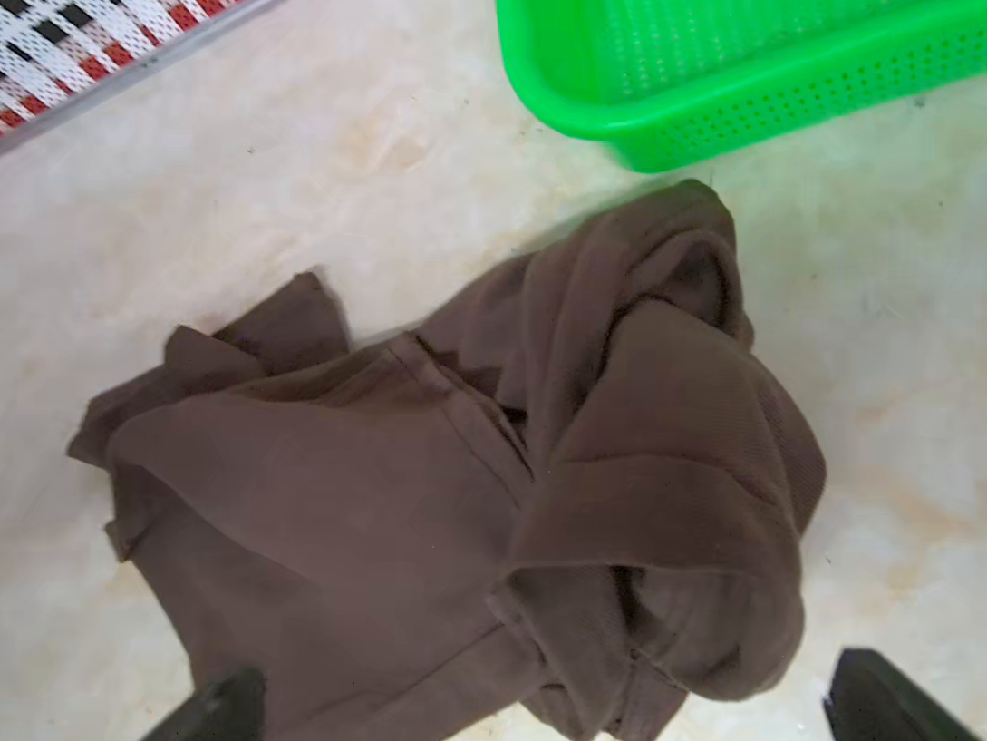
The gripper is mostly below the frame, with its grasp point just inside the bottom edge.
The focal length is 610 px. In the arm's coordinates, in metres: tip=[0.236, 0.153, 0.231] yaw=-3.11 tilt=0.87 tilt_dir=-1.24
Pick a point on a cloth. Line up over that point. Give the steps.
Cloth: at (477, 515)
Spot straight below the gripper: (666, 654)
Gap right in the image ≈ -0.075 m
Gap up in the image ≈ 0.046 m
Image right, in the arm's axes = (cos(yaw), sin(yaw)) = (cos(-3.11), sin(-3.11)) = (-1.000, -0.032)
Image up, in the arm's axes = (-sin(yaw), cos(yaw)) = (0.032, -1.000)
Move = gap right * image right + gap up * image up = -0.075 * (-1.000, -0.032) + 0.046 * (0.032, -1.000) = (0.076, -0.044) m
Target = tip + move = (0.236, 0.153) + (0.076, -0.044) = (0.312, 0.109) m
Distance to move = sqrt(0.076^2 + (-0.044)^2) = 0.088 m
Lined up before the move (within 0.02 m)? 0.088 >= 0.02, so no
